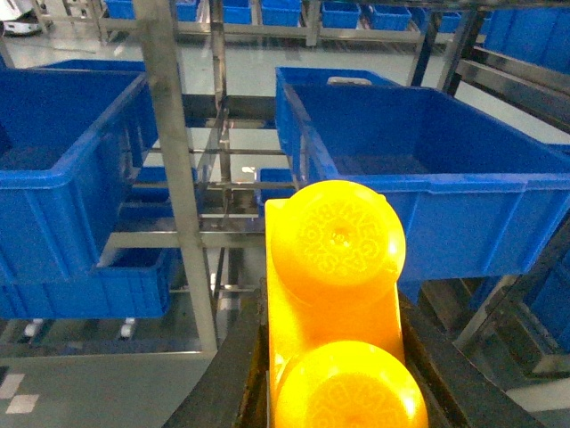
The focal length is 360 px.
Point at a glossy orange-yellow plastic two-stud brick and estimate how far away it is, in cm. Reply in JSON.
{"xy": [339, 374], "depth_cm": 6.4}
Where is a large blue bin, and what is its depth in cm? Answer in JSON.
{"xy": [477, 192], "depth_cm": 42.2}
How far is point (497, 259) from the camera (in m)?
0.514
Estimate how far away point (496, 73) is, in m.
0.968
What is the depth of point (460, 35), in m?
1.098
